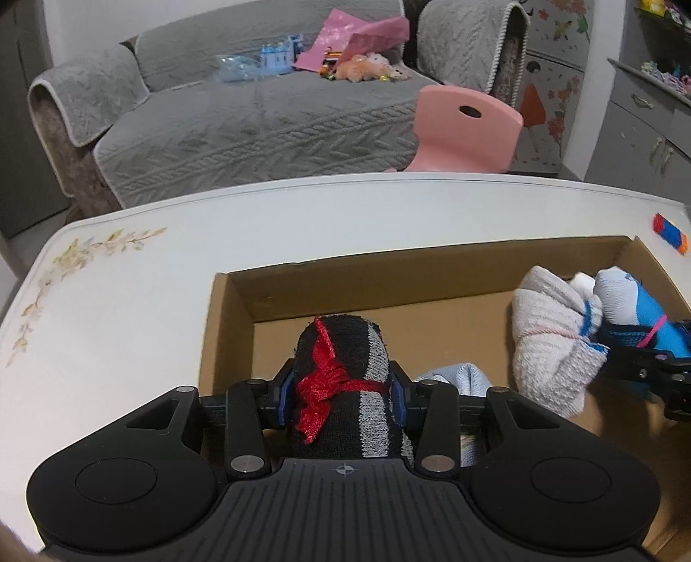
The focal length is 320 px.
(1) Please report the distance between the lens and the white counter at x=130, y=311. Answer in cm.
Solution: 21.3 centimeters.
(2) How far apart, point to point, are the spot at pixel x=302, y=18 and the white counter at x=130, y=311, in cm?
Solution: 131.0 centimeters.
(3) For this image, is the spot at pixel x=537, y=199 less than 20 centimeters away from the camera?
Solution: No.
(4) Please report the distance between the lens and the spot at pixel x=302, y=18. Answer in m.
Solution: 0.922 meters.
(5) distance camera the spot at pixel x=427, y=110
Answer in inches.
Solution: 26.6 inches.
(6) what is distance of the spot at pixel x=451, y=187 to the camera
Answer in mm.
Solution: 306 millimeters.
